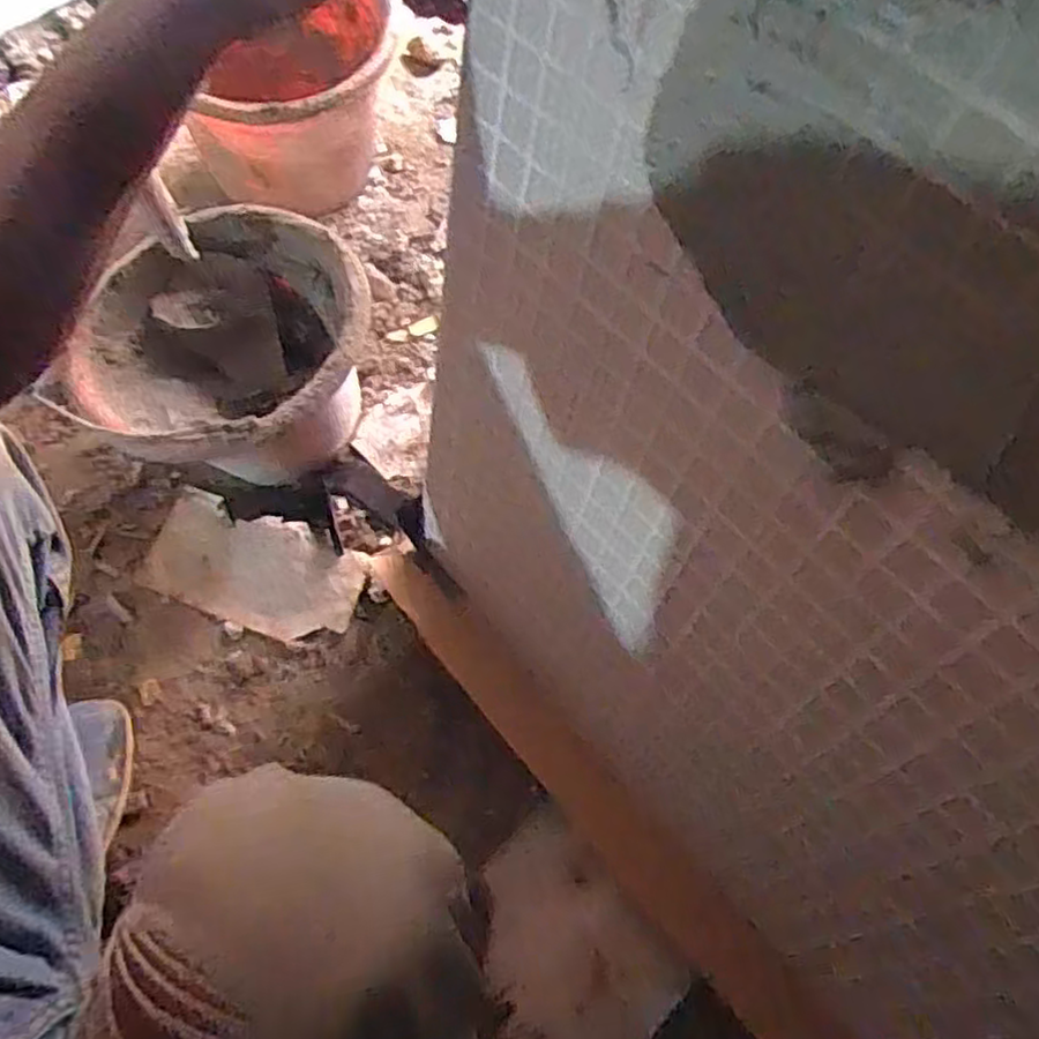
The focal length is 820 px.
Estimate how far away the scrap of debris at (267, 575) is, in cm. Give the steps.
Endpoints: (155, 537), (356, 608)
Real size ≈ 20.0 cm
Size in pixels = sqrt((356 - 155)^2 + (608 - 537)^2) = 213 px
Distance = focal length * real size / size in pixels = 820 * 20.0 / 213 = 77.0 cm
